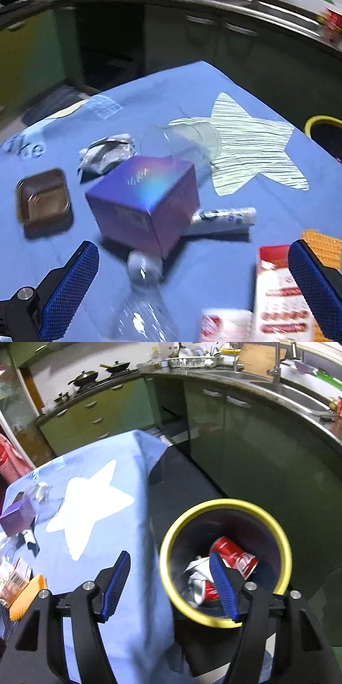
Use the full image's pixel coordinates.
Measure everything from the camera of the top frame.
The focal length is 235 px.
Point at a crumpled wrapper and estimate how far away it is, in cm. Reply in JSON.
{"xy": [105, 154], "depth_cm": 28.6}
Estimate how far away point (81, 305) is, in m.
0.194
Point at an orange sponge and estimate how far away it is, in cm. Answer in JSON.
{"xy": [325, 256], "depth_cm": 22.1}
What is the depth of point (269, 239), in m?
0.260
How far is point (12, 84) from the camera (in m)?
1.177
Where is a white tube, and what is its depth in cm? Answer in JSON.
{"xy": [223, 219], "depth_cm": 23.8}
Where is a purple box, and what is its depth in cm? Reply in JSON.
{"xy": [147, 203], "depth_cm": 17.5}
